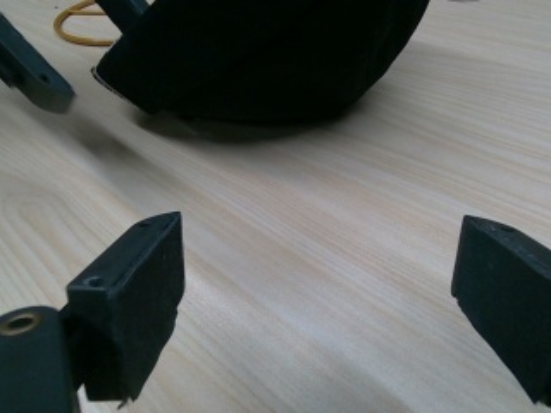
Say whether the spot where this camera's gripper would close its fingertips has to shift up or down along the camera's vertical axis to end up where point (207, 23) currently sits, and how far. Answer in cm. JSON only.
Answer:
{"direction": "up", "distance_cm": 8.9}

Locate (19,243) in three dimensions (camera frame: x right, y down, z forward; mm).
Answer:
(-122, 18, 180)

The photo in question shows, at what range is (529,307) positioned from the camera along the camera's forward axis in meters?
0.072

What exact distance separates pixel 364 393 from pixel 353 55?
156 mm

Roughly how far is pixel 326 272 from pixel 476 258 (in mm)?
77

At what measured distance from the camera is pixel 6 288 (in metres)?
0.162

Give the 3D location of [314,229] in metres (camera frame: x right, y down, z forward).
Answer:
(0.018, 0.011, 0.177)

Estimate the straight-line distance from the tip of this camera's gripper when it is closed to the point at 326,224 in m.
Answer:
0.068

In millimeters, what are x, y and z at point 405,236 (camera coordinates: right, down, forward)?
(60, 14, 172)

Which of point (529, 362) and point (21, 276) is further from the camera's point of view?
point (21, 276)

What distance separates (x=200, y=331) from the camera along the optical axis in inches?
5.64

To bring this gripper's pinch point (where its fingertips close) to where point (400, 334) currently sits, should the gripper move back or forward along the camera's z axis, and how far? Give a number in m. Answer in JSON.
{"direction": "forward", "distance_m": 0.027}

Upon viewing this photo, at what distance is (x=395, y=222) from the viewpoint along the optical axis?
7.02 inches

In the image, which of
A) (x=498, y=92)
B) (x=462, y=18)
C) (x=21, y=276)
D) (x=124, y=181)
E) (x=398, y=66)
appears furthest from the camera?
(x=462, y=18)

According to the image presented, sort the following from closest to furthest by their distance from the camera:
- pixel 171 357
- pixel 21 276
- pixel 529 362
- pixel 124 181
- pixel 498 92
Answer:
pixel 529 362
pixel 171 357
pixel 21 276
pixel 124 181
pixel 498 92

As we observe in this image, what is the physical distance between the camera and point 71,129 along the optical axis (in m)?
0.246

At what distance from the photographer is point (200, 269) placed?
163 mm

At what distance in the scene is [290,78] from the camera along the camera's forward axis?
0.197 metres

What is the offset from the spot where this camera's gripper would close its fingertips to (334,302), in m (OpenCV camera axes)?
(0.013, 0.032, 0.038)

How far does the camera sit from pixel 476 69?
11.06 inches

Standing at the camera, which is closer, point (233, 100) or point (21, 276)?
point (21, 276)

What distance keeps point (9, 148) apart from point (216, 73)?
0.147 meters

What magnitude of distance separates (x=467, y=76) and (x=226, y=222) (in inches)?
8.57

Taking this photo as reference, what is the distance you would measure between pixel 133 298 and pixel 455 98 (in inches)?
10.03

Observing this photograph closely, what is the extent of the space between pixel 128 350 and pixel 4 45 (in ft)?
0.494

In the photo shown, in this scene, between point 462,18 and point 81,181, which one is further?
point 462,18

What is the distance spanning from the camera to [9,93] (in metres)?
0.287
